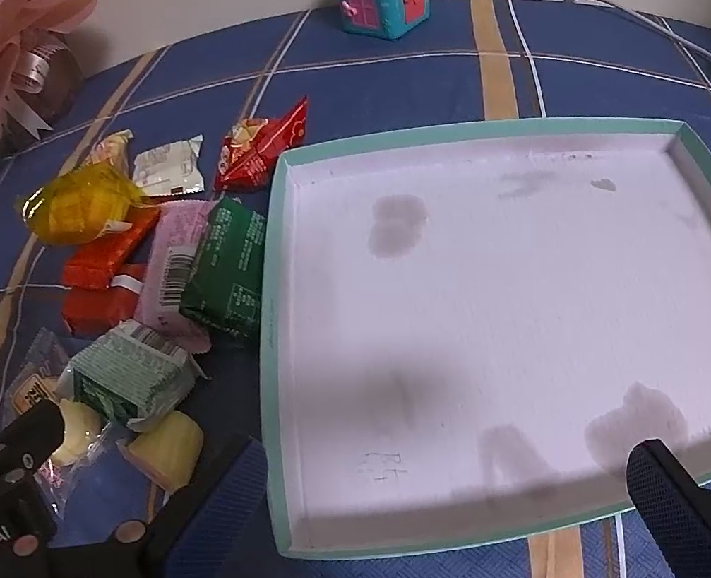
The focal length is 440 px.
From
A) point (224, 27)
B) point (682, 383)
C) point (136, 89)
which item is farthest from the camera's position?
point (224, 27)

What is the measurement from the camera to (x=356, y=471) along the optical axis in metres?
0.19

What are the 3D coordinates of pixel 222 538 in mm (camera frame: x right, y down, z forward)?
(-31, 52, 80)

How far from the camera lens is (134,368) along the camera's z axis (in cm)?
20.1

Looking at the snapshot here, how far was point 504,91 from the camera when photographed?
0.31 metres

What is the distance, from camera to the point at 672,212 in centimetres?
22.7

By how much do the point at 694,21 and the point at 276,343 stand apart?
0.62m

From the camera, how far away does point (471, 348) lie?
0.692 ft

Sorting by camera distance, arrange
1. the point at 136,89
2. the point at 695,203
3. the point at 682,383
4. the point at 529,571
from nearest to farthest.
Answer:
the point at 529,571, the point at 682,383, the point at 695,203, the point at 136,89

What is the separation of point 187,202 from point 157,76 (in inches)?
11.58

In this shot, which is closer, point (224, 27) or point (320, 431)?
point (320, 431)

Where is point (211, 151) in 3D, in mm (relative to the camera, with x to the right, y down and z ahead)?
(-122, -112, 332)

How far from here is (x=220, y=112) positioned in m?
0.36

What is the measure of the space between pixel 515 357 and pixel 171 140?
33.8cm

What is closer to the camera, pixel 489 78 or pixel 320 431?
pixel 320 431

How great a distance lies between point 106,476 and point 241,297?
5.61 inches

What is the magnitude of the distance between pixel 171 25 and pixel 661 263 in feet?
2.00

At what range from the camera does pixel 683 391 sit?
17.3 centimetres

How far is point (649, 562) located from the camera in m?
0.14

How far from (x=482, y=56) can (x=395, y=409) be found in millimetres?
310

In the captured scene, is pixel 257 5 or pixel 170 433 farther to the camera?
pixel 257 5

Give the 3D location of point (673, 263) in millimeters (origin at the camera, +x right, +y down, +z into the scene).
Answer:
(188, -18, 209)

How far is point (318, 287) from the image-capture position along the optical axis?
0.25m
